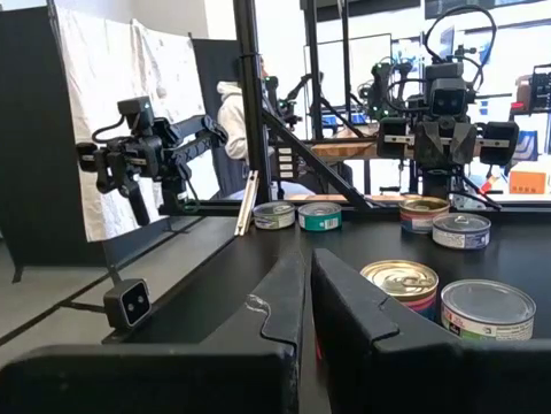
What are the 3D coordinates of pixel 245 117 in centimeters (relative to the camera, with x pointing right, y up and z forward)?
(-6.4, 18.9, 80.2)

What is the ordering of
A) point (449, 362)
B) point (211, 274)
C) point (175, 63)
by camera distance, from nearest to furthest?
point (449, 362) → point (211, 274) → point (175, 63)

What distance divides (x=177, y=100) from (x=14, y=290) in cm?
192.5

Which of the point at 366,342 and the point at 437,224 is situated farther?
the point at 437,224

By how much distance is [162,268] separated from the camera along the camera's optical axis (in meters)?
2.884

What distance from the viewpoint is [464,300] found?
0.377 metres

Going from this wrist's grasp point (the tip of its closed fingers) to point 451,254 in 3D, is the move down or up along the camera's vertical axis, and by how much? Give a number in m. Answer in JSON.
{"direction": "down", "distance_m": 0.054}

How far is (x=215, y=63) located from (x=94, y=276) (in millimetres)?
2137

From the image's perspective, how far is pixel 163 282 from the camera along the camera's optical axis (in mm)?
2626

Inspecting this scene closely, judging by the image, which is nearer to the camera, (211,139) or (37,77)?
(211,139)

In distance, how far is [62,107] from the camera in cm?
254.2

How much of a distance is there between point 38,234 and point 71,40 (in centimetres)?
152.4

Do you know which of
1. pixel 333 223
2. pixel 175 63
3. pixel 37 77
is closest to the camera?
pixel 333 223

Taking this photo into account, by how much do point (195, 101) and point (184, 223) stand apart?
4.032 ft

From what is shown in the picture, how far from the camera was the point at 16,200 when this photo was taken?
292.5cm

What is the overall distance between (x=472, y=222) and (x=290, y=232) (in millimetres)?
316

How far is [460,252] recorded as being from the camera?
1.880 ft

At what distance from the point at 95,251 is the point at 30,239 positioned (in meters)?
0.602

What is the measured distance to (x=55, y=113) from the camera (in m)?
2.569

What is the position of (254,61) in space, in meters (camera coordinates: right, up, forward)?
(-0.043, 0.293, 0.758)

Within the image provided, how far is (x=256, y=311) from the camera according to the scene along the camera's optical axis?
0.229 ft

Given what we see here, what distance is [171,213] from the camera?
36.89 inches

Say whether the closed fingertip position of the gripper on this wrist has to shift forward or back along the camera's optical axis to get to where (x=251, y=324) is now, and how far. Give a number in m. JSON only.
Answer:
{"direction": "back", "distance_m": 0.044}

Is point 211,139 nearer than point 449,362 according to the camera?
No

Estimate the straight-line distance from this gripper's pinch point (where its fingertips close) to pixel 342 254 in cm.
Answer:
50.9

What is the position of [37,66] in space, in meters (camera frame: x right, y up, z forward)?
(-1.576, 0.930, 2.487)

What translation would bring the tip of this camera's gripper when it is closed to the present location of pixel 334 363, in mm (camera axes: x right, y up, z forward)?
(0, -15, -28)
